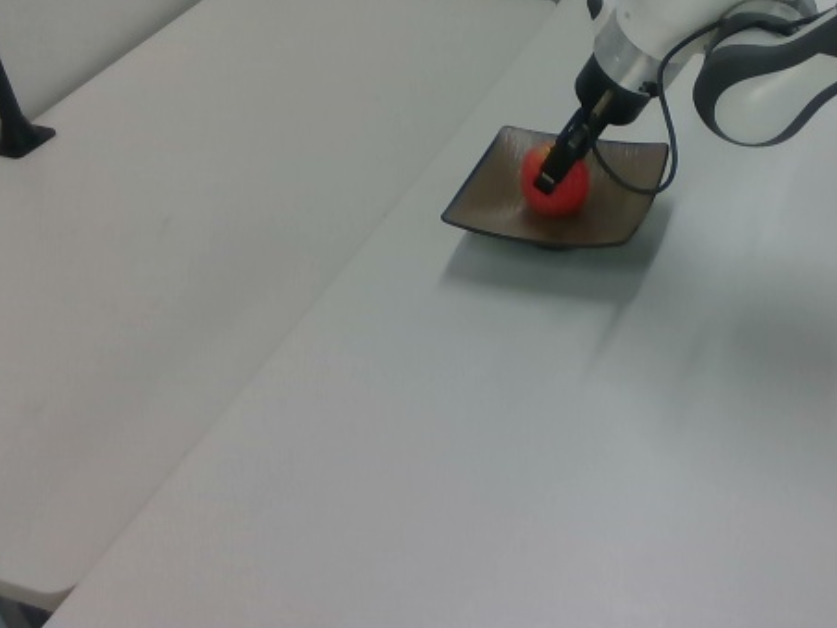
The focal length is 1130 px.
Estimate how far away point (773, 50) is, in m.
0.948
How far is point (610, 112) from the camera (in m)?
1.118
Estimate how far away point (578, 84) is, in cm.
112.9
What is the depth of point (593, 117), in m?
1.128
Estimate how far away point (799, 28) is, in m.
0.996
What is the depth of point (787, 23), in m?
0.992
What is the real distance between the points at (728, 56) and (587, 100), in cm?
19.3
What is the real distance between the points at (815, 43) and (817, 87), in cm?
4.1
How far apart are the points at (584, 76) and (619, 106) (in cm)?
4.7
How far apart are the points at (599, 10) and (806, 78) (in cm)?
24.8
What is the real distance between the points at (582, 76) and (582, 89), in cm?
1.3
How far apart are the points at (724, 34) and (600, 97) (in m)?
0.156
